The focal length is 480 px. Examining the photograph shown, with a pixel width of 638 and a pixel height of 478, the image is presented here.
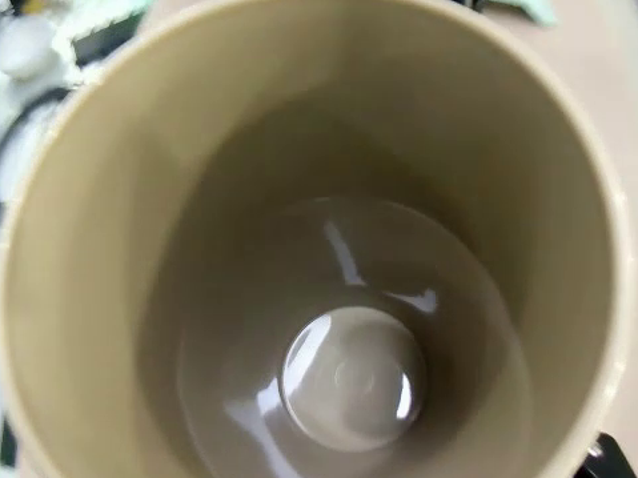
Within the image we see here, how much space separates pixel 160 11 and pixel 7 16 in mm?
419

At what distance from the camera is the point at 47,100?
614mm

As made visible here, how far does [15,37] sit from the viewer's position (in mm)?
616

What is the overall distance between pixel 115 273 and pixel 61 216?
2.1 centimetres

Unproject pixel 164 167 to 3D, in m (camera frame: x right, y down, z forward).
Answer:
(-0.037, -0.017, 0.110)

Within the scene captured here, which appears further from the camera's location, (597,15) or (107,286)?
(597,15)

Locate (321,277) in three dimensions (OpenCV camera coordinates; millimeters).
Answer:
(1, 13, 160)

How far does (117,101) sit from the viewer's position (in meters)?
0.09

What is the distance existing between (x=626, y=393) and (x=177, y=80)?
16.78 inches

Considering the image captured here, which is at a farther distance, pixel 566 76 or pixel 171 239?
pixel 566 76

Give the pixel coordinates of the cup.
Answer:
(301, 284)

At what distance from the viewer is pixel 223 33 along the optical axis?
0.09 m

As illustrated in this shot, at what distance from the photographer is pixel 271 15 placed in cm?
9.1

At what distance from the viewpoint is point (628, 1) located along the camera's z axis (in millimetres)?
1800

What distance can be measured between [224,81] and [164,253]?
4.7cm

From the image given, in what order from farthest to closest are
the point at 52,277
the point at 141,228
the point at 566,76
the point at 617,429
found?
the point at 566,76 > the point at 617,429 > the point at 141,228 > the point at 52,277

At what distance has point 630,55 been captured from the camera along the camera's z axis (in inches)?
64.32

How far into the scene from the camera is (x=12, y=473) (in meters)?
0.43
